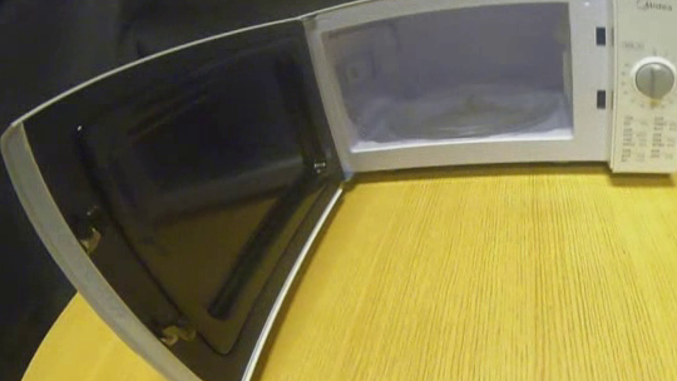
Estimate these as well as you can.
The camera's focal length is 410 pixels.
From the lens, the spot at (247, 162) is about 34.3 centimeters away.
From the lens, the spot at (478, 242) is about 34.0 centimeters away.
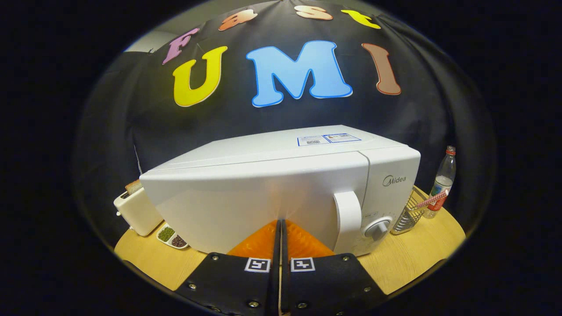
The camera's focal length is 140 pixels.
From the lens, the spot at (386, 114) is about 40.6 centimeters away.
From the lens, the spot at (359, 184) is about 11.3 centimeters away.
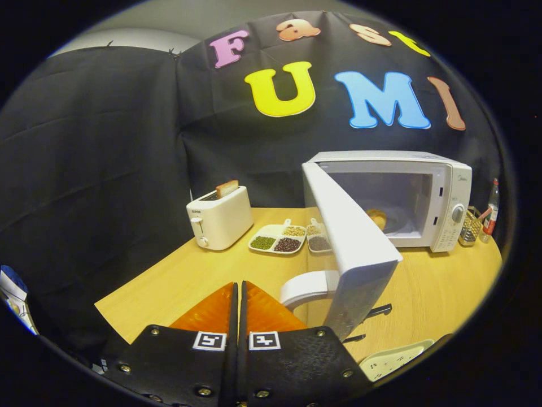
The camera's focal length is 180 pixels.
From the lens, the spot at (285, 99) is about 65.4 centimeters away.
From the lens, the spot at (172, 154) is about 79.3 centimeters away.
